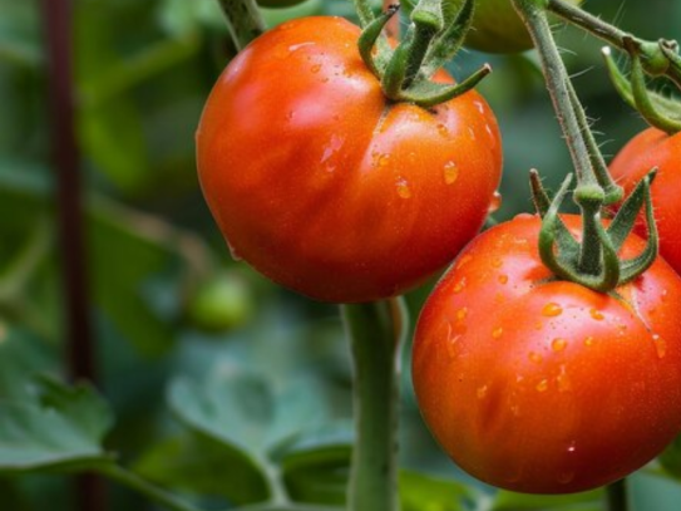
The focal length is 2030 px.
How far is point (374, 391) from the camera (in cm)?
55.8
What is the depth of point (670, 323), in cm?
48.6
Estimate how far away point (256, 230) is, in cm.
49.1
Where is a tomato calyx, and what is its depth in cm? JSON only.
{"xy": [413, 49], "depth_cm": 48.4}
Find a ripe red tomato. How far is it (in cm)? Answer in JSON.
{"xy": [340, 168], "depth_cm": 48.2}
